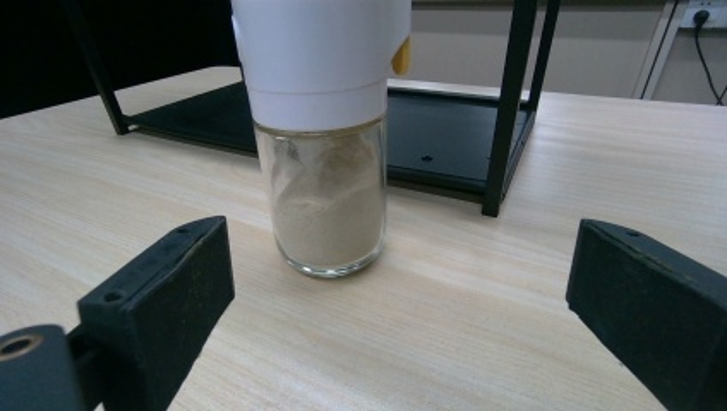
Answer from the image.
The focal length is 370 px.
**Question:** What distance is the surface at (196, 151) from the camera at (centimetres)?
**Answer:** around 40.6 centimetres

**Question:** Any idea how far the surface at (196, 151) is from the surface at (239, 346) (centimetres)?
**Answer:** around 28.1 centimetres

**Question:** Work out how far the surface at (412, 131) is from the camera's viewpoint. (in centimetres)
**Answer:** around 40.7 centimetres

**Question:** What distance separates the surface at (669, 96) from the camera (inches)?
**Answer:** around 48.9 inches

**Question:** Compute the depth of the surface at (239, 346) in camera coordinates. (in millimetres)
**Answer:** around 188 millimetres

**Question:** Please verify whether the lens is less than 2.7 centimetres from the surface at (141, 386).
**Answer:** no

